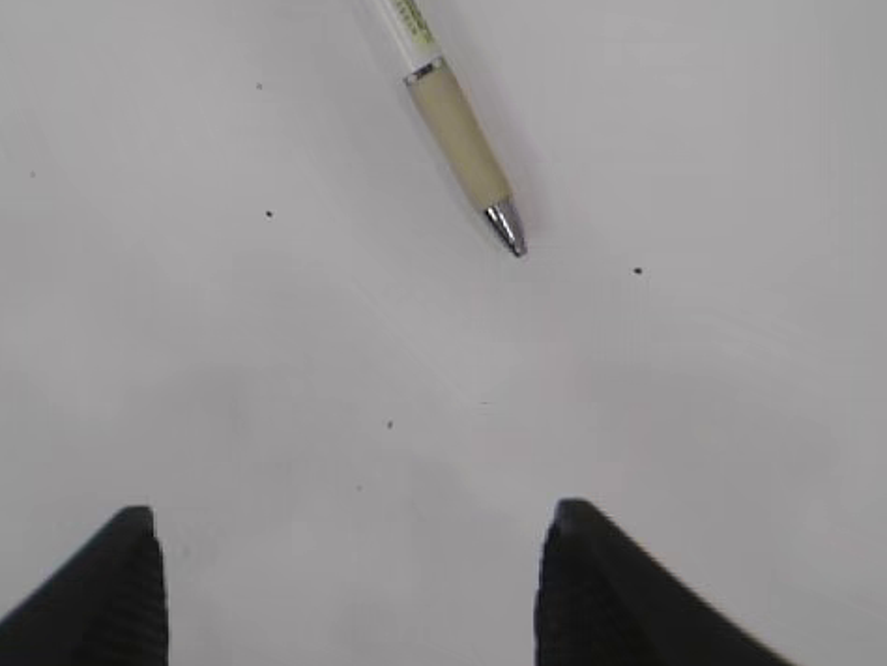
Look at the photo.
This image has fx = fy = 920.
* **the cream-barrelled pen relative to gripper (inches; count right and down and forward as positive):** [+1.0, -1.2, +5.3]
